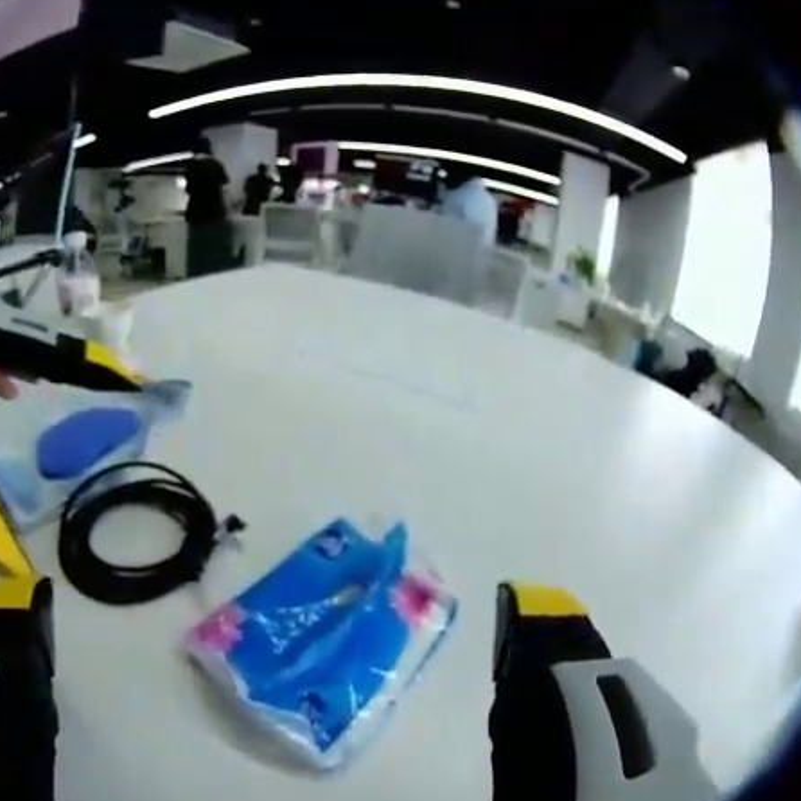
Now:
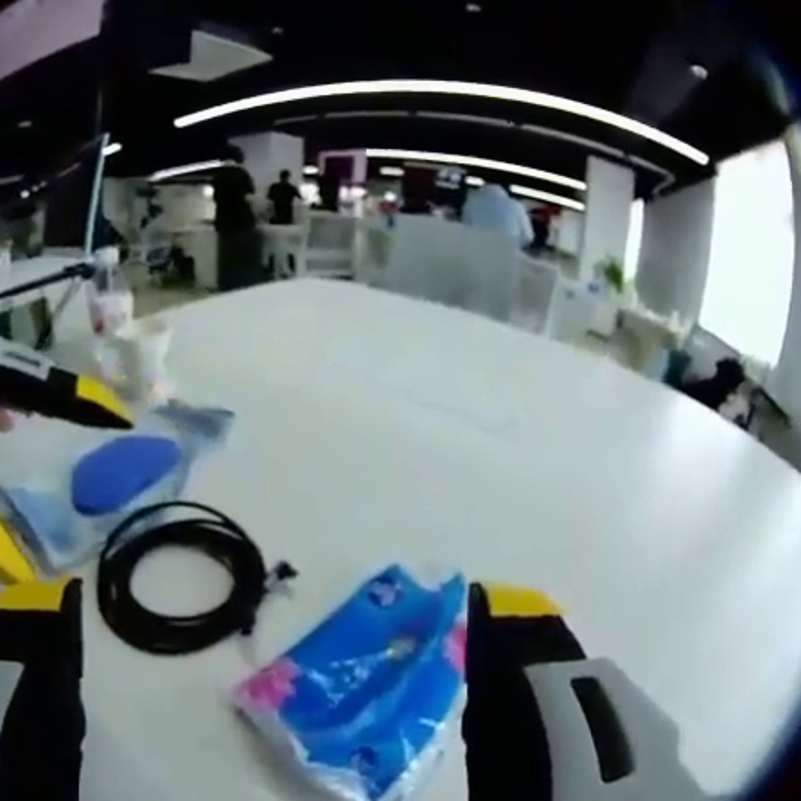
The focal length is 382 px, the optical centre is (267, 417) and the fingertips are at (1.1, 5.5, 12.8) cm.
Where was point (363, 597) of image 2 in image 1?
[311, 549]
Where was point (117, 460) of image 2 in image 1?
[80, 430]
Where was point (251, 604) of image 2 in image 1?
[201, 555]
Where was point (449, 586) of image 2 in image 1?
[392, 536]
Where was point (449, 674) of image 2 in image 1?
[397, 624]
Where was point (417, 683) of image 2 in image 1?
[361, 628]
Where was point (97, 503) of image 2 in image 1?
[61, 469]
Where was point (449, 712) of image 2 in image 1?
[400, 662]
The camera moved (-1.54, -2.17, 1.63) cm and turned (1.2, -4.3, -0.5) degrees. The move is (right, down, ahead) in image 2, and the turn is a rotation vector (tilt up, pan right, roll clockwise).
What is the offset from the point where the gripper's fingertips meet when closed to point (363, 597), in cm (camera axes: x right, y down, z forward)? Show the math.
Same point in image 1: (311, 549)
Lens distortion: too large to triangulate
Estimated depth ≈ 21.0 cm
Right of the camera ≈ 5.9 cm
Down from the camera ≈ 11.0 cm
Offset = (right, down, depth) - fingertips = (5.9, 11.0, 21.0) - (1.1, 5.5, 12.8) = (4.8, 5.5, 8.2) cm
Between the fingers? no
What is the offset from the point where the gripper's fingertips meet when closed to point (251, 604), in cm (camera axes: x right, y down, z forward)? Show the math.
Same point in image 1: (201, 555)
Lens distortion: too large to triangulate
Estimated depth ≈ 20.7 cm
Right of the camera ≈ -1.0 cm
Down from the camera ≈ 11.1 cm
Offset = (right, down, depth) - fingertips = (-1.0, 11.1, 20.7) - (1.1, 5.5, 12.8) = (-2.1, 5.6, 7.9) cm
Between the fingers? no
